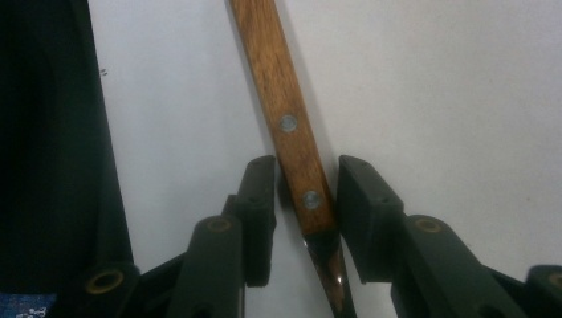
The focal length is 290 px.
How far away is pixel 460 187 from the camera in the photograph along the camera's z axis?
0.362 ft

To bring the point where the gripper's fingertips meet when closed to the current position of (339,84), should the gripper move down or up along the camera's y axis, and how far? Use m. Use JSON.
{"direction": "up", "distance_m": 0.038}

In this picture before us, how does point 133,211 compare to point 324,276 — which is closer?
point 324,276

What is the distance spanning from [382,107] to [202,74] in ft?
0.24

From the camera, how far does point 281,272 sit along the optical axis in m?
0.12

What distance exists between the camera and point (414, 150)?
0.11m

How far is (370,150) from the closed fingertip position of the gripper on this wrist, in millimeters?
29

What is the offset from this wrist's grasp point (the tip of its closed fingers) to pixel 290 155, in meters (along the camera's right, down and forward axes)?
(-0.005, -0.010, -0.013)

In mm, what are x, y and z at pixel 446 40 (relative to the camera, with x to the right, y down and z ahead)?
(64, -46, 111)

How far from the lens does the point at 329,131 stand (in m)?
0.11

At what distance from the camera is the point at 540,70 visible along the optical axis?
0.356ft

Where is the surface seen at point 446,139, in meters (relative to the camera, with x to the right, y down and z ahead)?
(0.064, -0.008, 0.111)

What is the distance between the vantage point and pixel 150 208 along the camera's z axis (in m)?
0.12

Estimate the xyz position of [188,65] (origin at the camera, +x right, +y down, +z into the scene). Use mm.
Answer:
(-37, -39, 117)

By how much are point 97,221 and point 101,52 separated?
0.07m

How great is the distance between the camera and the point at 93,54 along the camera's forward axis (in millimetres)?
119

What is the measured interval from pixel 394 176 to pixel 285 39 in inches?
2.62

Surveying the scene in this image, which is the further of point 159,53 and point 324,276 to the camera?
point 159,53

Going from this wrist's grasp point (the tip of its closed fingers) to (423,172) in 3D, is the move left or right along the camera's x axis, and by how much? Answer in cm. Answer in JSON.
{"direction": "right", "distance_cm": 4.7}

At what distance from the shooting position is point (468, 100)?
110 millimetres

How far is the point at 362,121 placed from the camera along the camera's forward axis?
0.11 metres

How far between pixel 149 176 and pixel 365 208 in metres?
0.09

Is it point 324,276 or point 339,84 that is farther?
point 339,84

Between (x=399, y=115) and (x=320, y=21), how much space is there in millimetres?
49

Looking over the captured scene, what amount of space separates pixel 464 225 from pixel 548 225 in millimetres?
30
